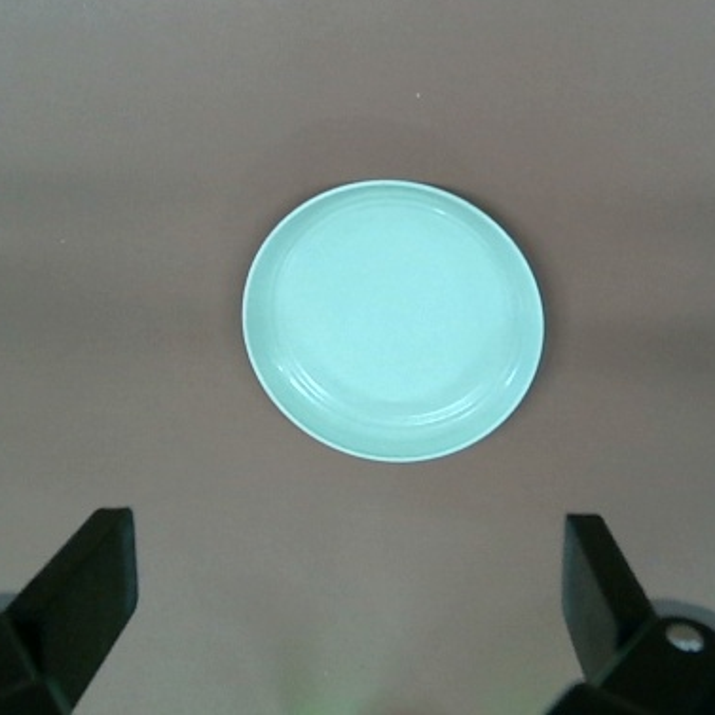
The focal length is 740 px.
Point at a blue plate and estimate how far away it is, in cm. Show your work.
Location: (393, 311)
Endpoints: (287, 216), (497, 425)
Span in the image = sqrt((497 - 287)^2 + (425 - 216)^2) = 296 px
Physical span: about 19.6 cm
Depth = focal length * physical span / span in the image = 740 * 19.6 / 296 = 49.0 cm
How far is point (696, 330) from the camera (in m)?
0.484
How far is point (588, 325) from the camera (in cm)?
49.1
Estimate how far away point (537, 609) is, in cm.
56.5
